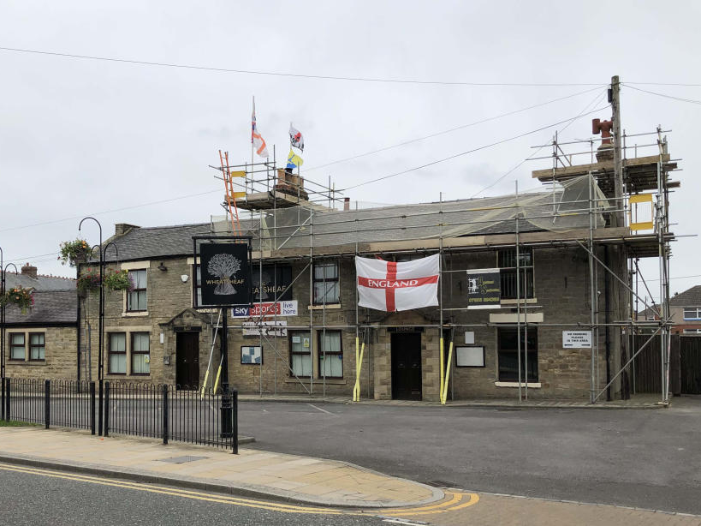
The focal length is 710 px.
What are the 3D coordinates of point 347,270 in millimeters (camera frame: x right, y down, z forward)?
(-134, 279, 27149)

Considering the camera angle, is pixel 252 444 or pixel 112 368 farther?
pixel 112 368

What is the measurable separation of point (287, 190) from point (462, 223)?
8803 mm

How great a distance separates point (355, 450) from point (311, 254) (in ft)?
43.1

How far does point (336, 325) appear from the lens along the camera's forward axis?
26.9 m

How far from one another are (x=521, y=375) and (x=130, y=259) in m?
17.6

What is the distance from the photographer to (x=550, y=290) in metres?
23.8

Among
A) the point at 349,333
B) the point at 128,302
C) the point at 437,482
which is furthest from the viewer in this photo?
the point at 128,302

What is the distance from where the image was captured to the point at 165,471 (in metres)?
11.5

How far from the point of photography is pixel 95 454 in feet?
43.6

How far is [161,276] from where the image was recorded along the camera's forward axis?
30614mm

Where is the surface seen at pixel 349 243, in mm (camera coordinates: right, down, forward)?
(-36, -730, 26995)

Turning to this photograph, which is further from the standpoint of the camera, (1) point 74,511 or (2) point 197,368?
(2) point 197,368

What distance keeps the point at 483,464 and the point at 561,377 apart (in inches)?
454

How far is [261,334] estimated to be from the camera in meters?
28.2

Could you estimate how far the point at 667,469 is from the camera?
12.3 meters

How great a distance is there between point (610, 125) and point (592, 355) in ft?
31.1

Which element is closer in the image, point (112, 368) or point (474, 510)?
point (474, 510)

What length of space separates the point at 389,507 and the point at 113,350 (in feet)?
82.3

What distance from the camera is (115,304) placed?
105 ft

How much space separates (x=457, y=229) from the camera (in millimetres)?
25185

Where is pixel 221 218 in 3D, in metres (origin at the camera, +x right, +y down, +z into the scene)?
(-5.51, -1.88, 30.18)

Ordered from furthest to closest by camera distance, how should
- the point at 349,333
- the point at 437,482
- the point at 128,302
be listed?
the point at 128,302 → the point at 349,333 → the point at 437,482
